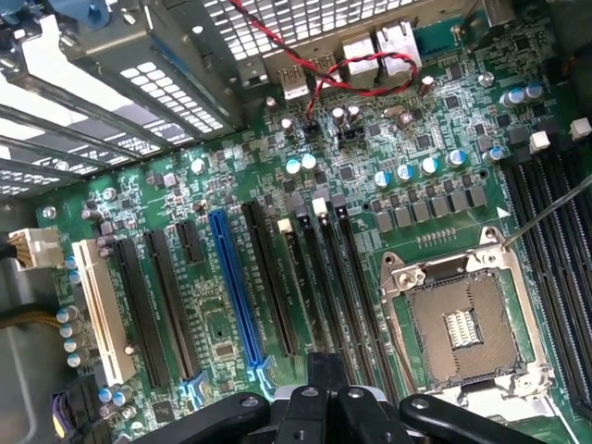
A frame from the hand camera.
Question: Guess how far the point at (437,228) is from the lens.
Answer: 203 millimetres from the camera.

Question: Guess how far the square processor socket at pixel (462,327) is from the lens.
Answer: 201 millimetres from the camera.

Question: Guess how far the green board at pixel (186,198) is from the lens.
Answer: 219 millimetres from the camera.

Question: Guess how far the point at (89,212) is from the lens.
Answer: 213 millimetres from the camera.

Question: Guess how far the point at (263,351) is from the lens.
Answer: 212 millimetres from the camera.

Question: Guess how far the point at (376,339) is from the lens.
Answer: 202 millimetres from the camera.

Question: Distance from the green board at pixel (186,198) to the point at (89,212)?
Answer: It's about 57 millimetres.

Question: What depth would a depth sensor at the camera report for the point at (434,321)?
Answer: 202 millimetres, roughly.

